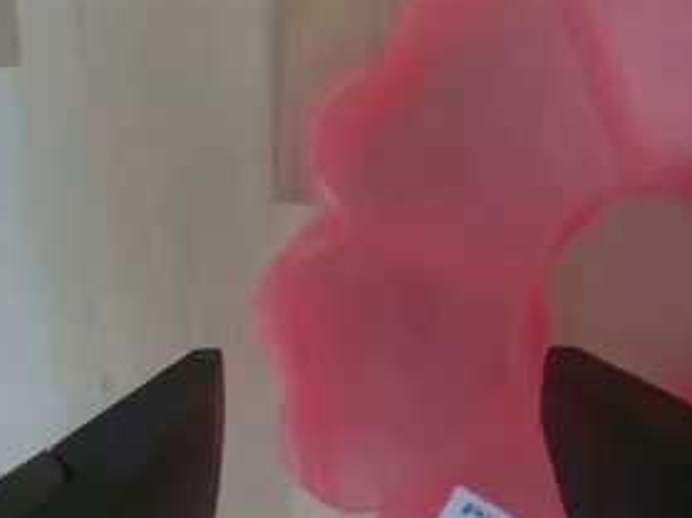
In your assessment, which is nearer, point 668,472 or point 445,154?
point 668,472

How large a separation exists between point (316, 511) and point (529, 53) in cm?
8.8

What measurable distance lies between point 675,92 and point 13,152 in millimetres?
111

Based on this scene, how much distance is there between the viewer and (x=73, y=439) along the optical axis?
7.6 cm

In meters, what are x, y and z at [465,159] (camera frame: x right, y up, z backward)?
(0.019, 0.016, -0.130)

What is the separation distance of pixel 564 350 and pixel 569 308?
0.03 meters

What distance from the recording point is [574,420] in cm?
9.6

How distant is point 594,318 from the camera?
13.6 centimetres

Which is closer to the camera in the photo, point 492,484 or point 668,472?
point 668,472

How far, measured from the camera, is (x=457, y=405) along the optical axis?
0.14 metres

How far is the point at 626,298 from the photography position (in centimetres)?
13.5

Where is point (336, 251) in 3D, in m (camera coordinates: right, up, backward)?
(-0.002, 0.001, -0.134)

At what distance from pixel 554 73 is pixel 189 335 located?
0.08 meters

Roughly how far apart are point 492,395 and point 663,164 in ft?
0.15

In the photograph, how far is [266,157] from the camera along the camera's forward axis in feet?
0.45

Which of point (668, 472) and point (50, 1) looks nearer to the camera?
point (668, 472)

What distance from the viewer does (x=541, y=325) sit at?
135mm

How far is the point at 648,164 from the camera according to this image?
0.420 ft

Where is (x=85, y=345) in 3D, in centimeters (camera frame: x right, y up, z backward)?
(-4.8, -1.6, -14.6)

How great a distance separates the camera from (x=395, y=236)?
133 millimetres

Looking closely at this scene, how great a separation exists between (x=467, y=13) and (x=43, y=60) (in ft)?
0.24
